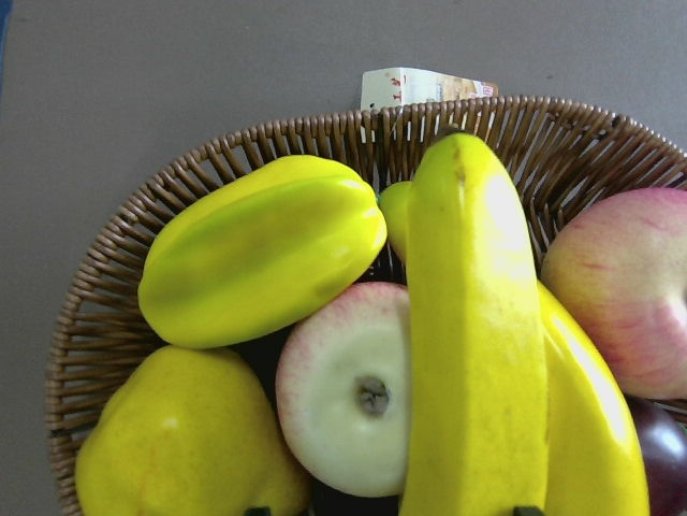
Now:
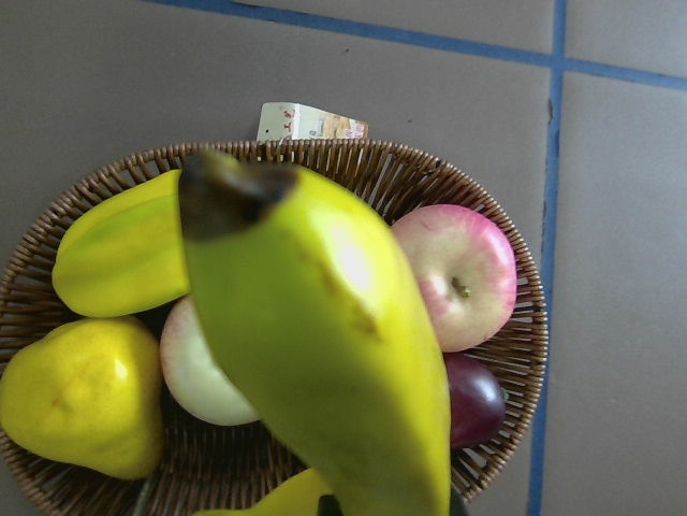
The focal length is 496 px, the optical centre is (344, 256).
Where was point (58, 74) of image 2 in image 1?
[120, 58]
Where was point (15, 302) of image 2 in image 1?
[82, 336]
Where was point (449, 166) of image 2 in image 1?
[632, 122]
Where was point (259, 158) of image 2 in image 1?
[373, 133]
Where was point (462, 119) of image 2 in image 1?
[618, 70]
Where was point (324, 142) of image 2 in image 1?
[459, 104]
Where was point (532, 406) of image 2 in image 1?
out of view
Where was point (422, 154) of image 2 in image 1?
[593, 109]
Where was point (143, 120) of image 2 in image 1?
[221, 104]
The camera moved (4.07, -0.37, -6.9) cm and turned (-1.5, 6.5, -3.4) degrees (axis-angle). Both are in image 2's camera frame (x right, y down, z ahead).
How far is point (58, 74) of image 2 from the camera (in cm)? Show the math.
Match in image 1: (120, 58)
Lens distortion: small
Corrected for the turn = (120, 58) rotated by (1.5, -6.5, 3.4) degrees = (59, 15)
Parallax in y = 15 - 74 = -59 px
Pixels from centre = 15 - 256 = -241 px
Depth = (focal length * move down - pixels from centre * move ahead) / parallax = (496 * (-0.37) - (-241) * (-6.9)) / (-59) = (-183.52 - 1662.9) / (-59) = -1846.42 / (-59) = 31.3 cm
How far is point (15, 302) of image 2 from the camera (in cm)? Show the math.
Match in image 1: (82, 336)
Lens distortion: small
Corrected for the turn = (82, 336) rotated by (1.5, -6.5, 3.4) degrees = (2, 309)
Parallax in x = 2 - 15 = -13 px
Pixels from centre = 2 - 344 = -342 px
Depth = (focal length * move right - pixels from centre * move ahead) / parallax = (496 * 4.07 - (-342) * (-6.9)) / (-13) = (2018.72 - 2359.8) / (-13) = -341.08 / (-13) = 26.2 cm
